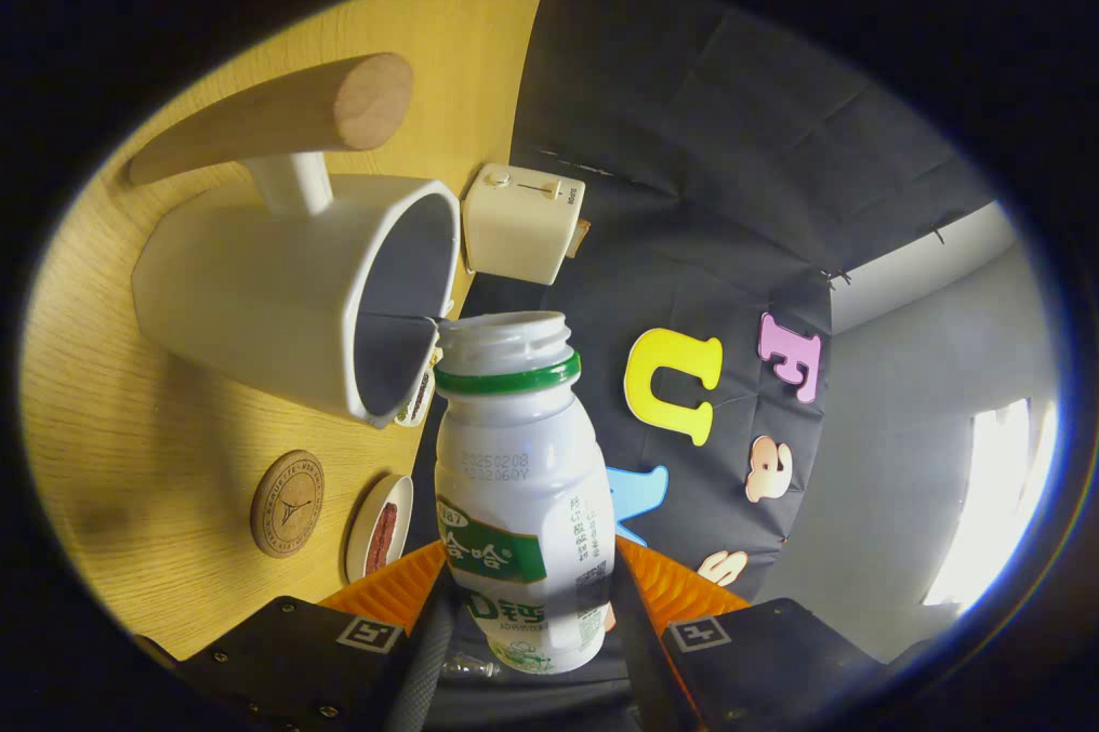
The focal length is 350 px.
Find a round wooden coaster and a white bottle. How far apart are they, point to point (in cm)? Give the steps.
Round wooden coaster: at (288, 498), depth ~ 21.8 cm
White bottle: at (524, 502), depth ~ 8.6 cm
Gap in the image plane ~ 20.2 cm
Depth gap = 21.8 - 8.6 = 13.2 cm
Distance = sqrt(gap in the image plane**2 + depth gap**2) = sqrt(20.2**2 + 13.2**2) = 24.1 cm
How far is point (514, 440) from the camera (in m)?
0.086
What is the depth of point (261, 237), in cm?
5.6
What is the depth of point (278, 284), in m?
0.061
